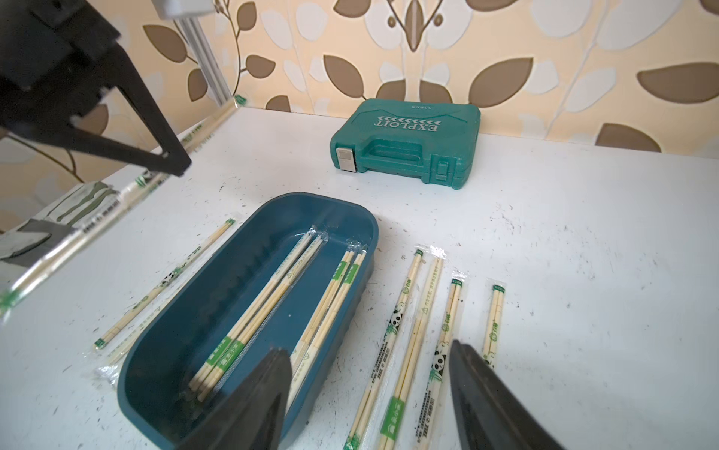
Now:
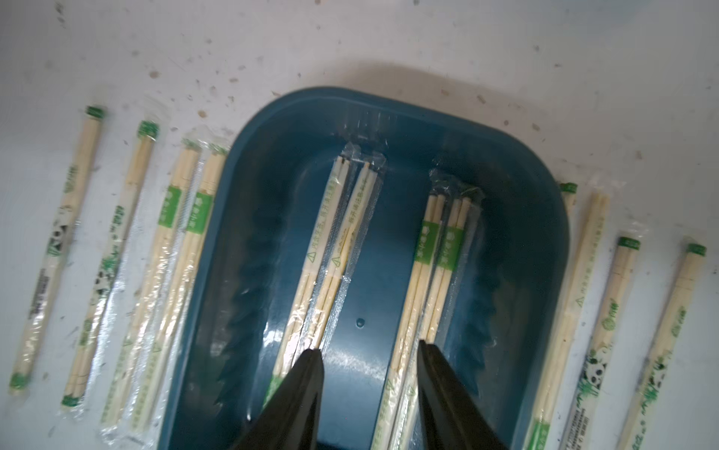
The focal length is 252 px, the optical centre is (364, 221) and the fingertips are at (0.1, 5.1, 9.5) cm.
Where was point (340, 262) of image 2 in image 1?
[291, 276]
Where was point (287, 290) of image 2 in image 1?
[256, 289]
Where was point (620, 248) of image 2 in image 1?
[451, 285]
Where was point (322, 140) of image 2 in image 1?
[300, 222]
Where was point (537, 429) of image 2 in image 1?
[394, 404]
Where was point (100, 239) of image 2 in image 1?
[181, 260]
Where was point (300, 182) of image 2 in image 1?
[285, 241]
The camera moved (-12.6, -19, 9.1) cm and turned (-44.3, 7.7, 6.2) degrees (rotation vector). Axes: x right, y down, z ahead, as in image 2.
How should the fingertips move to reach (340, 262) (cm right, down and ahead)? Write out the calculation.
Match in image 1: (291, 276)
Lens distortion: small
Corrected for the turn = (291, 276) rotated by (44.3, -7.7, -6.2) degrees = (233, 73)
Shift in y = 73 - 262 = -189 px
Pixels from centre = 73 - 221 = -148 px
Depth = (focal length * move down - pixels from centre * move ahead) / shift = (252 * (-19) - (-148) * 9.1) / (-189) = (-4788 - (-1346.8)) / (-189) = -3441.2 / (-189) = 18.2 cm
Right of the camera ~ -1.7 cm
Down from the camera ~ 2.8 cm
From the fingertips = (right, down, depth) - fingertips = (-1.7, 2.8, 18.2) - (0.1, 5.1, 9.5) = (-1.8, -2.3, 8.7) cm
If I closed now, would that point be between the fingertips? no
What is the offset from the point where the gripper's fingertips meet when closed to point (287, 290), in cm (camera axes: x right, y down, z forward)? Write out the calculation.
Match in image 1: (256, 289)
Lens distortion: small
Corrected for the turn = (256, 289) rotated by (44.3, -7.7, -6.2) degrees = (197, 94)
Shift in y = 94 - 290 = -196 px
Pixels from centre = 94 - 221 = -127 px
Depth = (focal length * move down - pixels from centre * move ahead) / shift = (252 * (-19) - (-127) * 9.1) / (-196) = (-4788 - (-1155.7)) / (-196) = -3632.3 / (-196) = 18.5 cm
Right of the camera ~ -5.7 cm
Down from the camera ~ 4.7 cm
From the fingertips = (right, down, depth) - fingertips = (-5.7, 4.7, 18.5) - (0.1, 5.1, 9.5) = (-5.8, -0.4, 9.0) cm
If I closed now, would that point be between the fingertips? no
